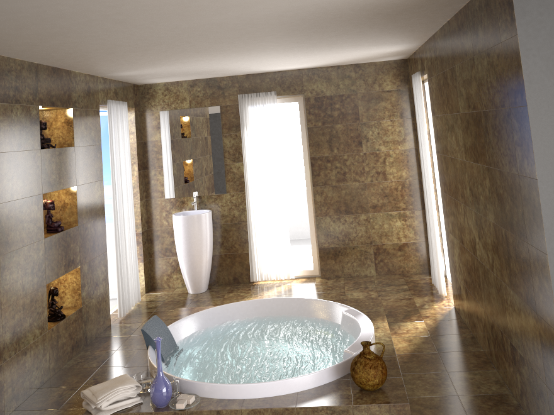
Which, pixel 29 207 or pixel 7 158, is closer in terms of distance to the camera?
pixel 7 158

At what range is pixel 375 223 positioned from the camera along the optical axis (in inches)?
261

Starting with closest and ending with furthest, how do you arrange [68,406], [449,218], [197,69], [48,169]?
[68,406], [48,169], [449,218], [197,69]

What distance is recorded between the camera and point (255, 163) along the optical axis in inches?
261

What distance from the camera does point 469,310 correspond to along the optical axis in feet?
15.6

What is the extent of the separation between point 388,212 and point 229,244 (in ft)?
6.34

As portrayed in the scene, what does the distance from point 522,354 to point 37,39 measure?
3.54m

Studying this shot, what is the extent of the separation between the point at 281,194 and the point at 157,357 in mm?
3191

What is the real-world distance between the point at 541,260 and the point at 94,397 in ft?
9.03

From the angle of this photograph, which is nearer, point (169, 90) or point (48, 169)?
point (48, 169)

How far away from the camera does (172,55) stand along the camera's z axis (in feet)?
15.0

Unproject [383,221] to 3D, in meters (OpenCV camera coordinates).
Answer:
(1.24, 0.14, 6.62)

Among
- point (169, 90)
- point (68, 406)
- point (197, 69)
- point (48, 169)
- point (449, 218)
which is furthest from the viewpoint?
point (169, 90)

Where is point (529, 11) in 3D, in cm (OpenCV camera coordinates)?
(126, -96, 257)

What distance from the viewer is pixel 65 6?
8.65 ft

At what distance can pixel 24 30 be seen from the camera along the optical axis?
3.11 metres

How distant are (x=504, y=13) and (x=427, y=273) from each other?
4.31 meters

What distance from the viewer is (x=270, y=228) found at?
677 cm

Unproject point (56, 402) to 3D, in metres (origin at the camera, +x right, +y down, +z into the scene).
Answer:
(-1.56, 1.33, 4.27)

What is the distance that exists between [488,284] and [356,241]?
2.75m

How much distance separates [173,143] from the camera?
6.74m

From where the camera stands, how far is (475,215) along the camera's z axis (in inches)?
160
